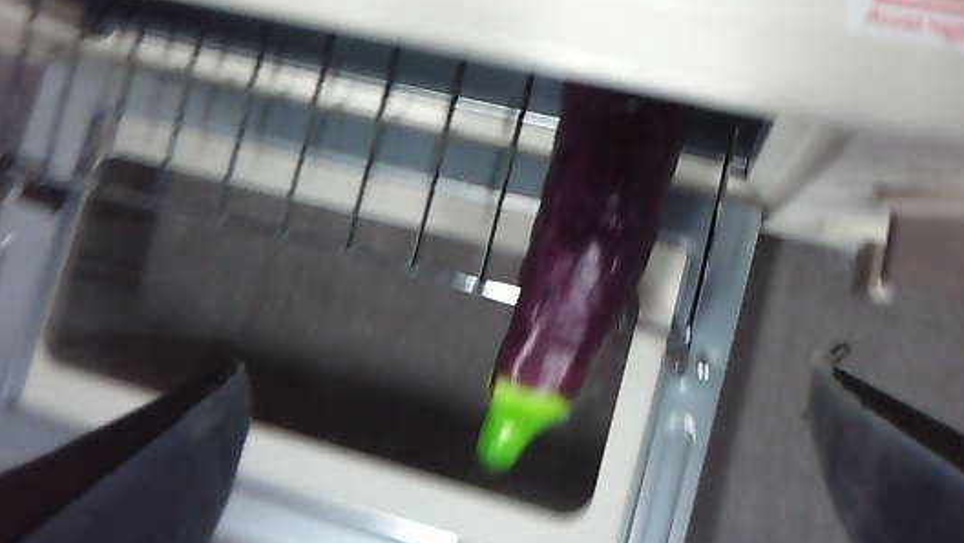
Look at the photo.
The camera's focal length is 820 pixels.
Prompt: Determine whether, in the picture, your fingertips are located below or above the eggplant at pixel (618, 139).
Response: below

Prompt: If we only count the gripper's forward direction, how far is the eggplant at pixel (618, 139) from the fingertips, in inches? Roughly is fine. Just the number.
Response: 4

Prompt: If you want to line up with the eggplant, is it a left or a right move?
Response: right

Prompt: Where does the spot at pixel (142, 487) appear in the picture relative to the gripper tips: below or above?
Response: below

